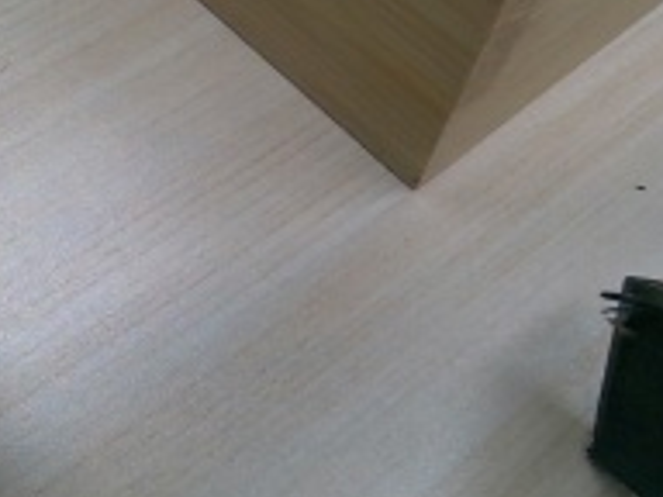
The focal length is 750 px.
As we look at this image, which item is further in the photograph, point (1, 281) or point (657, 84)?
point (657, 84)

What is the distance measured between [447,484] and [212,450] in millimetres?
31

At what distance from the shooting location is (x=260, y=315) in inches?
4.20

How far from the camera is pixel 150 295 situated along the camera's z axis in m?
0.10

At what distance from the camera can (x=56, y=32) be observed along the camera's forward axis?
12.6 cm

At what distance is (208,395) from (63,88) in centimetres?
5.9

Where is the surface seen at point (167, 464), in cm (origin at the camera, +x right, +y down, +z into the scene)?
(-2.1, 2.8, 9.4)

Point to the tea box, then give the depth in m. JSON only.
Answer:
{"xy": [416, 50], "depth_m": 0.102}

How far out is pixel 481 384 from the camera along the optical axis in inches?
4.22

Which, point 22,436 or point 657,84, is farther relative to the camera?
point 657,84

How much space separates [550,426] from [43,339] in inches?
2.75

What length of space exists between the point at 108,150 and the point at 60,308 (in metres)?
0.03

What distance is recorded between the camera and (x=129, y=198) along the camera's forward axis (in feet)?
0.37

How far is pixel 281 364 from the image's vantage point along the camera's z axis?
0.10 meters

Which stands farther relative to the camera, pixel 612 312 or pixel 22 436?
pixel 612 312

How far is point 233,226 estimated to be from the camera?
11.3cm

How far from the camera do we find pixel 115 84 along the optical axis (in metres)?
0.12

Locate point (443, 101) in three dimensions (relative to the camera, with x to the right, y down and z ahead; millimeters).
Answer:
(14, -19, 105)
